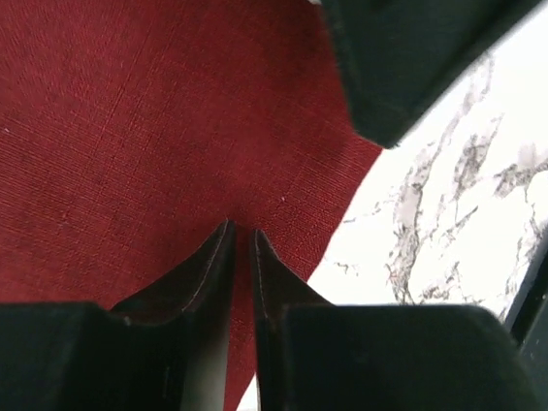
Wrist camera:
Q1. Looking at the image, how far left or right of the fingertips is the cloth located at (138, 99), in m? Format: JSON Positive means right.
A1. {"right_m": -0.035}

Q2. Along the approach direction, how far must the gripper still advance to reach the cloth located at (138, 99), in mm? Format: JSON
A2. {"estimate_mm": 30}

